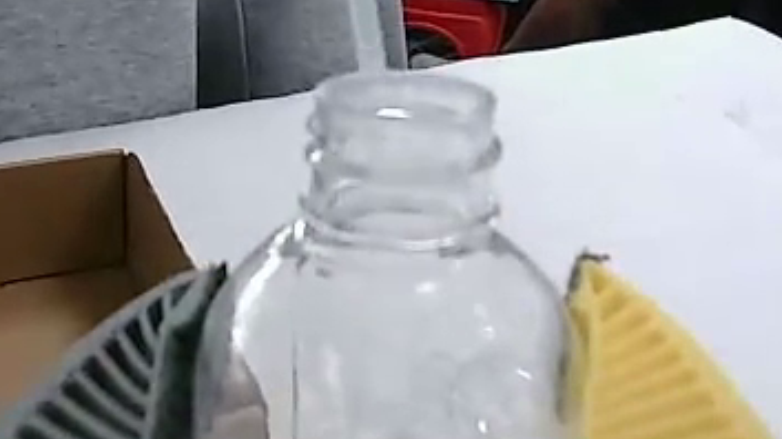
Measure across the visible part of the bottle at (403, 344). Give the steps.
Physical size ≈ 3.8 cm
Opposite edges: (201, 341), (569, 347)
Apparent size = √((569 − 201)² + (347 − 341)²) = 368 px
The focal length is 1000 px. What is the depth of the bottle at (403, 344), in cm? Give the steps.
Depth = focal length × physical size ÷ apparent size = 1000 × 3.8 ÷ 368 = 10.3 cm
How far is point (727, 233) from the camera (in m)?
0.46
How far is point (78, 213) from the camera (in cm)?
38.1
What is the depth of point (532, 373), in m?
0.10
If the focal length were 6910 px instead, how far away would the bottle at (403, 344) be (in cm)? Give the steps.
Depth = focal length × physical size ÷ apparent size = 6910 × 3.8 ÷ 368 = 71.4 cm
